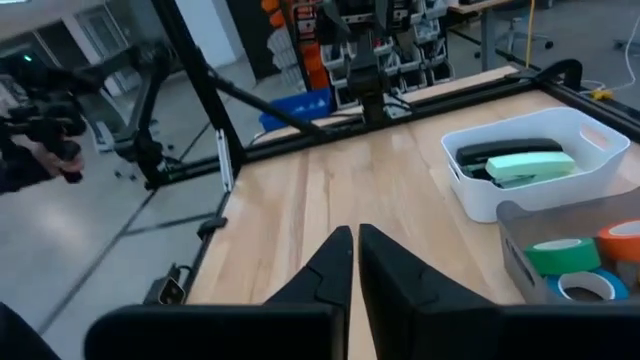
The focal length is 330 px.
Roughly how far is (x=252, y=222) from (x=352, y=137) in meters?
0.332

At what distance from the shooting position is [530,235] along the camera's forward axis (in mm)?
382

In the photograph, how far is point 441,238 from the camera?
0.454 metres

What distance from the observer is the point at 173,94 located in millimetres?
4637

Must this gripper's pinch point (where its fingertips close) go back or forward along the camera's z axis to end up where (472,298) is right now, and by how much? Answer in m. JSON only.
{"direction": "back", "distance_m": 0.050}

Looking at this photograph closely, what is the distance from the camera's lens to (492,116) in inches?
27.01

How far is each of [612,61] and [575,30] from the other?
39.48 inches

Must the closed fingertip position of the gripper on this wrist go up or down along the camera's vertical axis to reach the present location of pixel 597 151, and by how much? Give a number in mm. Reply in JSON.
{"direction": "up", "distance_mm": 60}

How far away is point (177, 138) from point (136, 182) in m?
0.623

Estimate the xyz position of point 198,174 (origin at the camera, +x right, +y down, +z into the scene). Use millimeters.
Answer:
(-330, -19, 867)

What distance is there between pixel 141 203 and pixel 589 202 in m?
3.209

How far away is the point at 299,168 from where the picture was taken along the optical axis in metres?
0.745

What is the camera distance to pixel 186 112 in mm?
3992

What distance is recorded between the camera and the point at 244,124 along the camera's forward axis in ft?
10.231

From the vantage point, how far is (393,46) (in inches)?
92.03

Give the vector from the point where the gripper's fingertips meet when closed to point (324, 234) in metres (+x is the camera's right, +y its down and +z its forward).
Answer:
(-0.006, 0.068, 0.422)

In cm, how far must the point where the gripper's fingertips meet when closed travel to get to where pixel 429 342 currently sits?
5.8

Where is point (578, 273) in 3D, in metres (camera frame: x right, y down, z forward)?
(0.260, 0.093, 0.325)

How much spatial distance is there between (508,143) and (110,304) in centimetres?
222.2

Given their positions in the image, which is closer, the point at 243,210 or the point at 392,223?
the point at 392,223

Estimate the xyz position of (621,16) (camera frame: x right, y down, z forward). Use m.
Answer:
(2.997, -1.654, 3.228)

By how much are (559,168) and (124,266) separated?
2.466m

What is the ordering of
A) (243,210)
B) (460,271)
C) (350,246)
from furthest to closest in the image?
(243,210) → (460,271) → (350,246)

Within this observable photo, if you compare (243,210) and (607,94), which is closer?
(243,210)

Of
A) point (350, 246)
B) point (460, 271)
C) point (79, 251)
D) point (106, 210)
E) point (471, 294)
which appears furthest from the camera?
point (106, 210)

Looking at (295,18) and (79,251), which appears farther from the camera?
(79,251)

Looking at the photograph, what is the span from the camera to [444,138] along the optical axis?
516 millimetres
